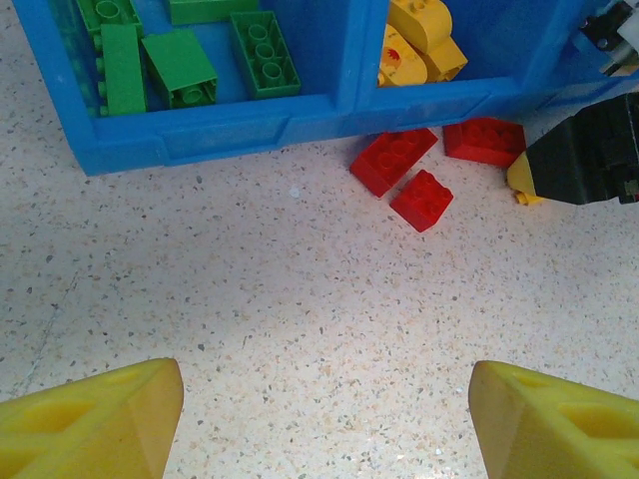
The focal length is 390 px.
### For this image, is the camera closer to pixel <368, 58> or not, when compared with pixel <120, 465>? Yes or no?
No

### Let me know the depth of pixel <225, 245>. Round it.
0.24 m

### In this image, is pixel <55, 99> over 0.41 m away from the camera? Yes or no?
No

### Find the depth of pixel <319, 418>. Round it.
0.23 m

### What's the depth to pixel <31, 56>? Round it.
0.24 m

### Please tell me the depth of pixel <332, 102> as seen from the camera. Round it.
0.23 m

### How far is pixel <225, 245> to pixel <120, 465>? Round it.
0.18 m

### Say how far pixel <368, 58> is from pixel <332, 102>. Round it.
0.03 m

